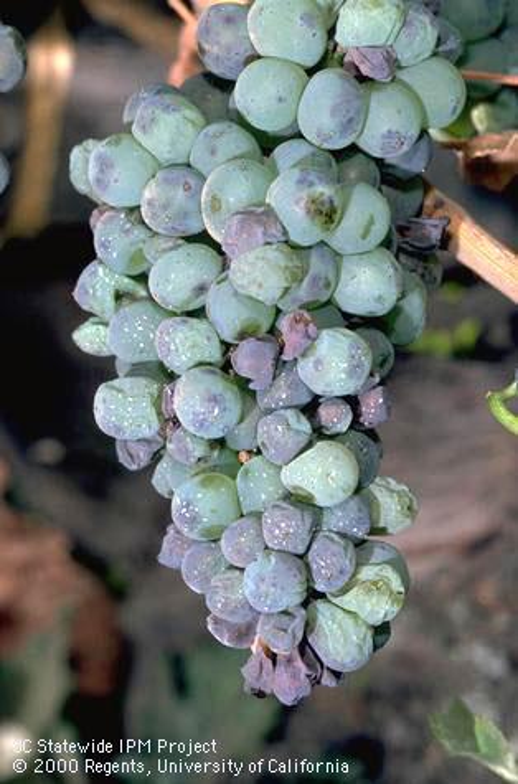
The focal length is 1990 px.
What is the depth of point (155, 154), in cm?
40.4
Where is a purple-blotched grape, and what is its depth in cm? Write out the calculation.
Position in the image: (276, 581)
Opposite edges: (244, 595), (306, 568)
Apparent size = √((306 - 244)² + (595 - 568)²) = 68 px
True size ≈ 1.3 cm
Distance from the camera = focal length · true size / apparent size = 1990 · 1.3 / 68 = 38.0 cm
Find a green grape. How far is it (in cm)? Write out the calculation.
Position in the image: (332, 109)
Opposite edges: (327, 149), (339, 68)
Apparent size = √((339 - 327)² + (149 - 68)²) = 82 px
True size ≈ 1.6 cm
Distance from the camera = focal length · true size / apparent size = 1990 · 1.6 / 82 = 38.8 cm
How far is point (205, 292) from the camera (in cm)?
39.7
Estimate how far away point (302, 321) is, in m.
0.392
